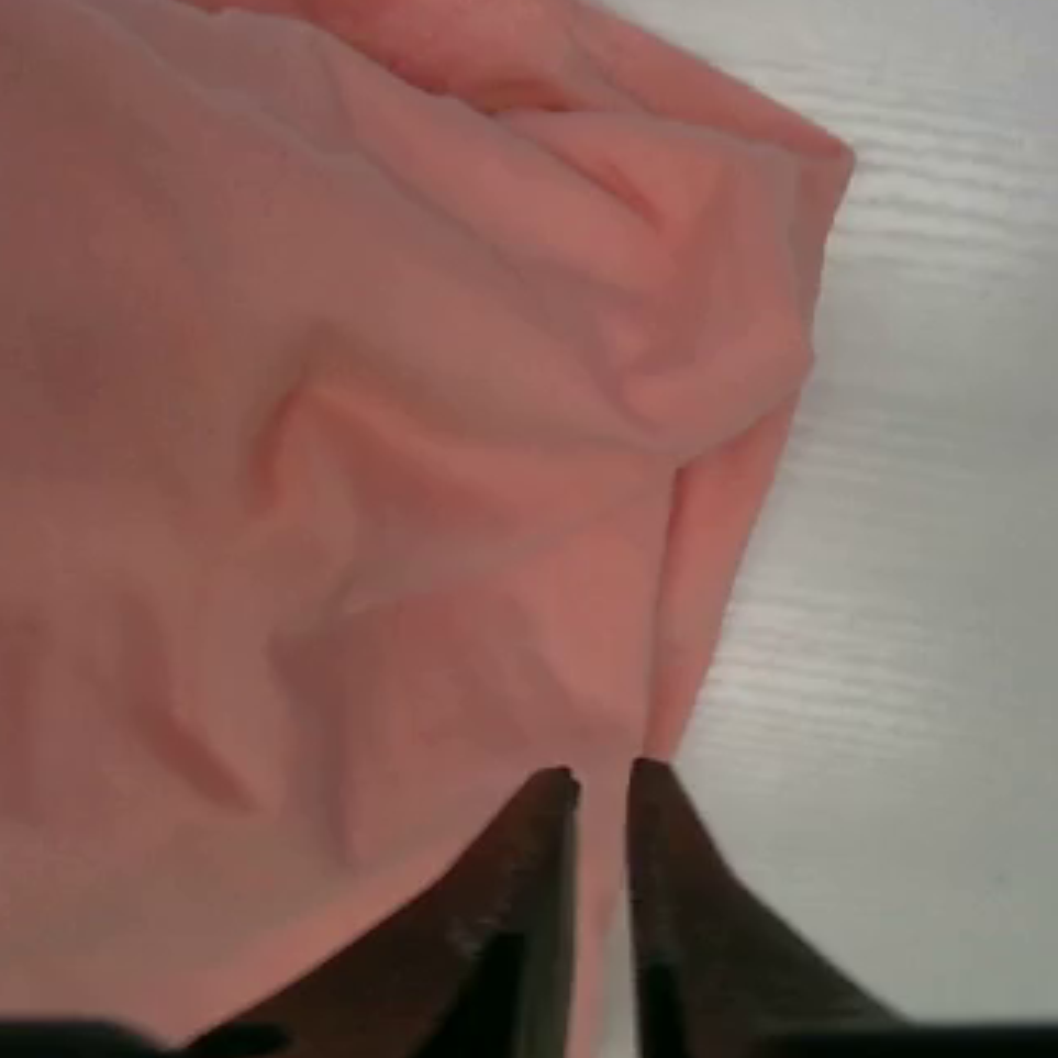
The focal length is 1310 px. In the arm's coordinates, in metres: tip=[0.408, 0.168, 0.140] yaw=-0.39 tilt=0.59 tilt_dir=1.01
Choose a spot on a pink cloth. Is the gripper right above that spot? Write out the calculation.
Pink cloth: at (383, 430)
Where the gripper would land: (567, 601)
Offset right in the image ≈ -0.028 m
Offset up in the image ≈ 0.033 m
Image right, in the arm's axes = (cos(yaw), sin(yaw)) = (cos(-0.39), sin(-0.39)) = (0.925, -0.380)
Image up, in the arm's axes = (-sin(yaw), cos(yaw)) = (0.380, 0.925)
Move = offset right × image right + offset up × image up = -0.028 × (0.925, -0.380) + 0.033 × (0.380, 0.925) = (-0.013, 0.041) m
Target = tip + move = (0.408, 0.168) + (-0.013, 0.041) = (0.395, 0.209) m
Distance to move = √((-0.013)² + 0.041²) = 0.043 m
Lined up (within 0.02 m)? 0.043 ≥ 0.02, so no
